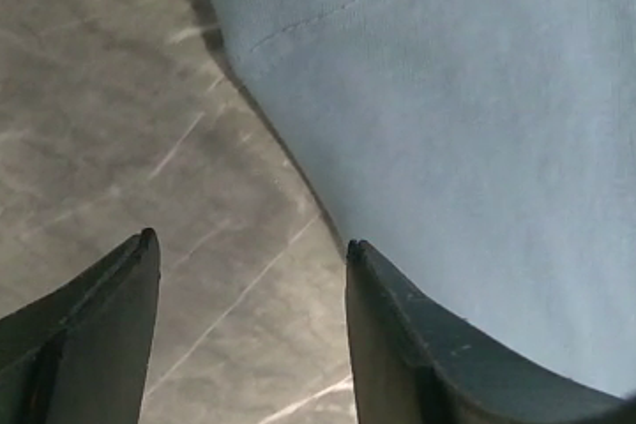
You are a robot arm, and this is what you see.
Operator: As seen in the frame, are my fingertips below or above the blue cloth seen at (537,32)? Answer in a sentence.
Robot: In the frame, the fingertips are below the blue cloth seen at (537,32).
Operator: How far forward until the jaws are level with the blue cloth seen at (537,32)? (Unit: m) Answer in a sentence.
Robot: Looking down the gripper's axis, the fingertips are behind the blue cloth seen at (537,32) by 0.073 metres.
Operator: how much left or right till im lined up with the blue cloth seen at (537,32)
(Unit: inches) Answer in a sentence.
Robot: The lateral move that lines the hand up with the blue cloth seen at (537,32) is 3.1 inches to the right.
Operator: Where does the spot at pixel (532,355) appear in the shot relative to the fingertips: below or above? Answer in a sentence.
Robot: In the shot, the spot at pixel (532,355) is below the fingertips.
